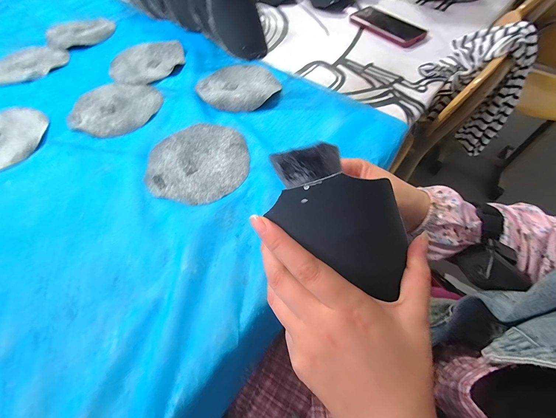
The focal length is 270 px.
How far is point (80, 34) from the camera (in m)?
0.58
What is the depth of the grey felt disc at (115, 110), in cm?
45.1
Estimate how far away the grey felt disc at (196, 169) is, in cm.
38.5
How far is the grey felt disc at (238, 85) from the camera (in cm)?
47.6
